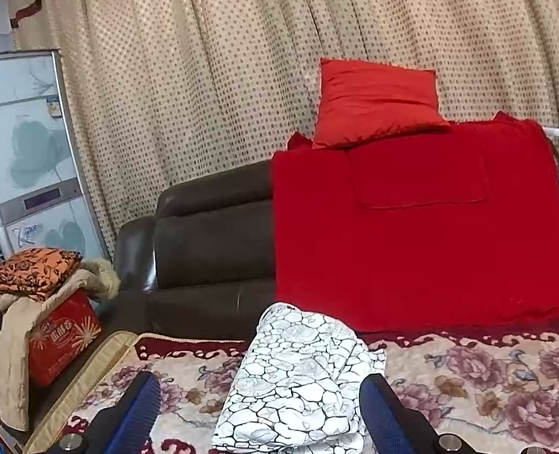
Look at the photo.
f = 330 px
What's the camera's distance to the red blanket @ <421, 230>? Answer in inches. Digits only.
32
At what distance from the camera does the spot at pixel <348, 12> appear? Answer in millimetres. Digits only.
1007
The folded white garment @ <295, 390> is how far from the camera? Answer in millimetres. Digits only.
457
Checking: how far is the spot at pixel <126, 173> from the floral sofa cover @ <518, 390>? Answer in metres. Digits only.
1.52
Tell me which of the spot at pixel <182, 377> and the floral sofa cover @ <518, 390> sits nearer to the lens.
floral sofa cover @ <518, 390>
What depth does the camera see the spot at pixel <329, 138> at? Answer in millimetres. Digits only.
980
